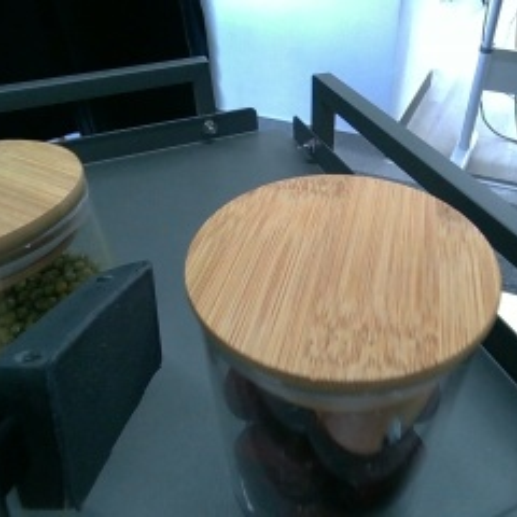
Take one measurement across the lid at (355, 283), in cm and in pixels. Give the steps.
True size ≈ 6.3 cm
Endpoints: (186, 283), (498, 283)
Size in pixels = 498 - 186 = 312 px
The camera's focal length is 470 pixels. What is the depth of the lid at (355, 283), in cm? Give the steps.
Distance from the camera = focal length * true size / size in pixels = 470 * 6.3 / 312 = 9.5 cm
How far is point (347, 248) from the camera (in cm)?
10.3
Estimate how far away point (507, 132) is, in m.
1.89
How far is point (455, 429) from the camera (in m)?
0.17
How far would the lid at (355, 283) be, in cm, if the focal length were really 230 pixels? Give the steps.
Distance from the camera = focal length * true size / size in pixels = 230 * 6.3 / 312 = 4.6 cm
